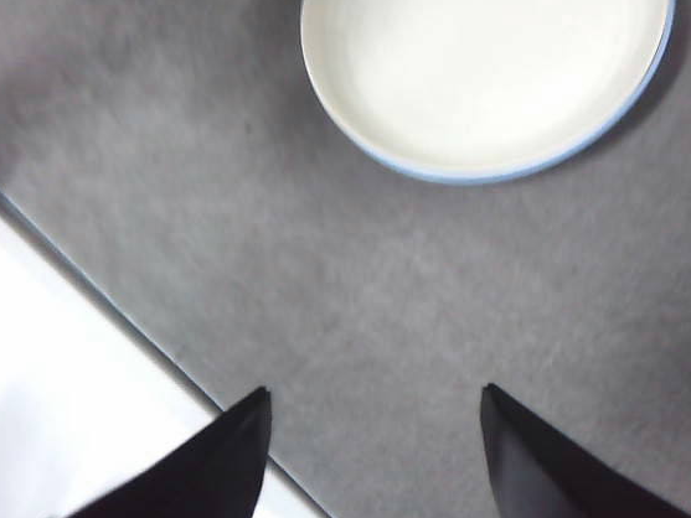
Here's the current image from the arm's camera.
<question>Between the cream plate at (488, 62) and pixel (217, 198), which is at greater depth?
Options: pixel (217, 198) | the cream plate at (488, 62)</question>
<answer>pixel (217, 198)</answer>
